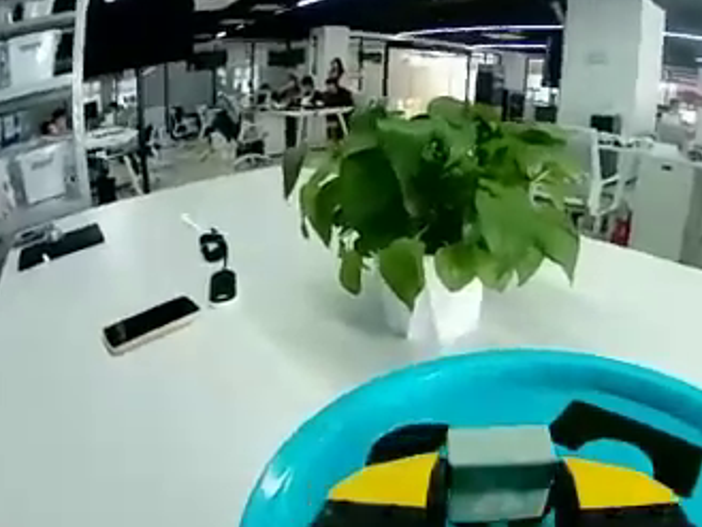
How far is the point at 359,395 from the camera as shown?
6.98 inches

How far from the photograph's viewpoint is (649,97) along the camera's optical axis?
12.580 ft

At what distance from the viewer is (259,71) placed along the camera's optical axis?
615.1 cm

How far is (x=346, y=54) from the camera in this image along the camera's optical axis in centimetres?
569.8

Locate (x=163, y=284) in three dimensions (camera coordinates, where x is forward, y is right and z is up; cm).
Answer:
(78.8, -35.7, -3.9)

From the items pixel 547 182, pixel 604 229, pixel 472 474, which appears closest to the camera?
pixel 472 474

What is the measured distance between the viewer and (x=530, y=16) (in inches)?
176.80

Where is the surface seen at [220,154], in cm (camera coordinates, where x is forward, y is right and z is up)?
(606.7, -191.2, 148.7)

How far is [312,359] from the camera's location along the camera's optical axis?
555 millimetres

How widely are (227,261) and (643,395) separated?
2.643 feet

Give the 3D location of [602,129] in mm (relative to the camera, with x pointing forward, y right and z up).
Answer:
(4032, 2587, 1460)

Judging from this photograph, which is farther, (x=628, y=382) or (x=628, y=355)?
(x=628, y=355)

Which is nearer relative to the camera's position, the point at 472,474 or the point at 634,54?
the point at 472,474

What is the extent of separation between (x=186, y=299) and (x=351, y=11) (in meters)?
6.19

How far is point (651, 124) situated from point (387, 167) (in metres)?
5.00

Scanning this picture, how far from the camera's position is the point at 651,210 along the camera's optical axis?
2.61 m

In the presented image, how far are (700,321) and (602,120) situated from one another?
4.35 meters

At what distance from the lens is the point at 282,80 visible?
614.7cm

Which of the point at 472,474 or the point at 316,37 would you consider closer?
the point at 472,474

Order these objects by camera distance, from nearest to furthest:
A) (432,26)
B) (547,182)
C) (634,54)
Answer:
(547,182), (634,54), (432,26)

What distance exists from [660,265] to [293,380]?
2.416 ft

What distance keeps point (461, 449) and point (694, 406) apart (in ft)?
0.39

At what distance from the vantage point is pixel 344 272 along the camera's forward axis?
0.63 m
